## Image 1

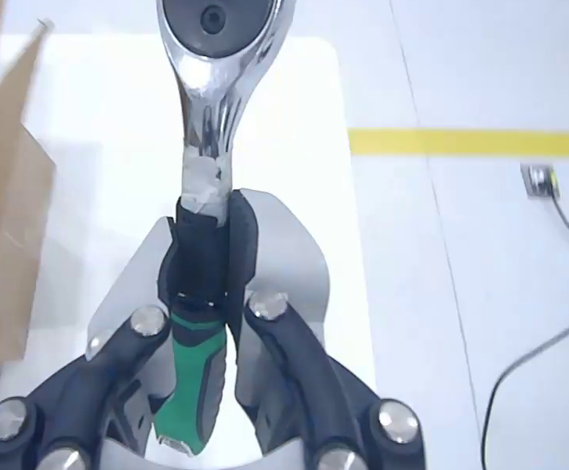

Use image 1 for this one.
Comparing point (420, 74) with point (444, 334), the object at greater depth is point (420, 74).
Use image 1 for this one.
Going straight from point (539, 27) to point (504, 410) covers 139.3 centimetres.
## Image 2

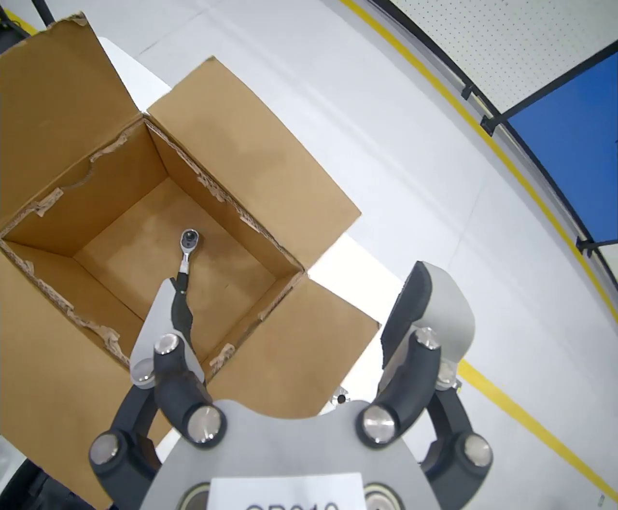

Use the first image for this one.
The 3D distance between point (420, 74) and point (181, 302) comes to 143.0 centimetres.
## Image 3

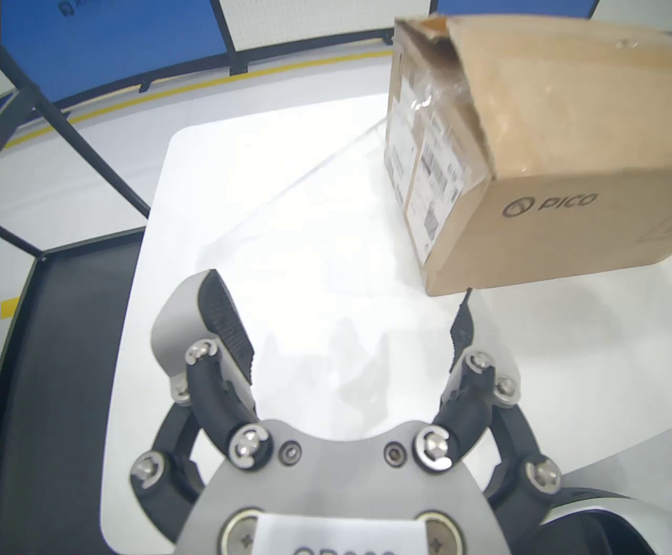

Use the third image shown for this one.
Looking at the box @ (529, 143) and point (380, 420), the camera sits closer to the box @ (529, 143).
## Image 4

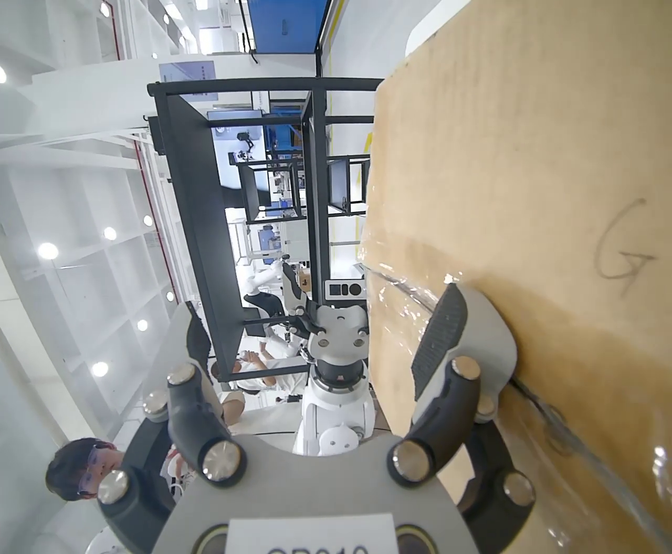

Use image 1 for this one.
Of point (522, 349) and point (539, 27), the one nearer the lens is point (522, 349).
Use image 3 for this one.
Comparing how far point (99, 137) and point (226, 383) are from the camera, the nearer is point (226, 383).
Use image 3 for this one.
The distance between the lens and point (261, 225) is 34.1 centimetres.
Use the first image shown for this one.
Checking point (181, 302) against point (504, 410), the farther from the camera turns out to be point (504, 410).
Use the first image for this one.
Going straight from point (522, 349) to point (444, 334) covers 22.6 centimetres.
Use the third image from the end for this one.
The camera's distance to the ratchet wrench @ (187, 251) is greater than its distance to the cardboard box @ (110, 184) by 8.9 centimetres.
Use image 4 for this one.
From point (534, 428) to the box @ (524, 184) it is 8.0 centimetres.
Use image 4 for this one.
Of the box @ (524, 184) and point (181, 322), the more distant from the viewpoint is point (181, 322).
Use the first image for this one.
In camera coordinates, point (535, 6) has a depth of 153.7 centimetres.
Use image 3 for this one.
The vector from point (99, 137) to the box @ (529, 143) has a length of 230.2 centimetres.
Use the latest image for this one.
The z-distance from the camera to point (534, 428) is 8.0 centimetres.
